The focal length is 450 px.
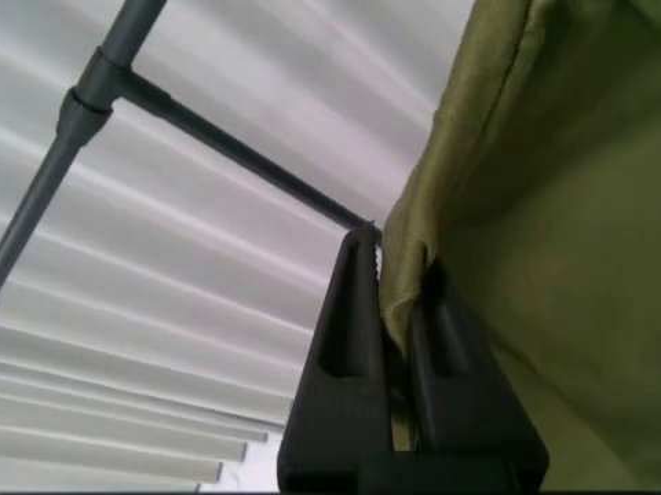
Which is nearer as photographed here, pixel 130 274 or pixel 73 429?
pixel 130 274

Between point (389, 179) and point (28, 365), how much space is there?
1.227 m

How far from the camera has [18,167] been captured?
1.036m

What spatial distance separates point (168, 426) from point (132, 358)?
16.34 inches

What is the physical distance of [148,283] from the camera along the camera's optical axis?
4.220 ft

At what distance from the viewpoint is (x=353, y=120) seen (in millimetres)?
1087

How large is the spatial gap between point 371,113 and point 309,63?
0.197m

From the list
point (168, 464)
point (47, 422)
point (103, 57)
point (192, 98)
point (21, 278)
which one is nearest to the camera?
point (103, 57)

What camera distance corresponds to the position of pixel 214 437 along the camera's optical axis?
5.954 feet

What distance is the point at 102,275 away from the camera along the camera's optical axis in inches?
48.86

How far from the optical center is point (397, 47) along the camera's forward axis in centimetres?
98.9

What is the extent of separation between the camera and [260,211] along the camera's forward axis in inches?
47.68

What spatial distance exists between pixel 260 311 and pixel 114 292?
42.5 cm

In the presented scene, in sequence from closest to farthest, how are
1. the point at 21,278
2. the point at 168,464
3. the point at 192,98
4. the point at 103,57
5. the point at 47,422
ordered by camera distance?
the point at 103,57 < the point at 192,98 < the point at 21,278 < the point at 47,422 < the point at 168,464

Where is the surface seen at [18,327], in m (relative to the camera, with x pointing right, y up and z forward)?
(-0.894, -0.232, 1.289)

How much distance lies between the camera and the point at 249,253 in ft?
4.272

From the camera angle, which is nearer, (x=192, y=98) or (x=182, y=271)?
(x=192, y=98)

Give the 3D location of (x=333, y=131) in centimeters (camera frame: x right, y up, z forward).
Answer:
(0.9, 28.8, 110.5)

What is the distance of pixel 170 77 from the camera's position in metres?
0.967

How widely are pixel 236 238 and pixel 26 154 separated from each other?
518mm

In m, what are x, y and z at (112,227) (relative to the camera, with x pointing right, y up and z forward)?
(-0.561, 0.051, 1.156)

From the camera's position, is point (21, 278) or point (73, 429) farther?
point (73, 429)

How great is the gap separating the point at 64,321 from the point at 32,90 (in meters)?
0.682
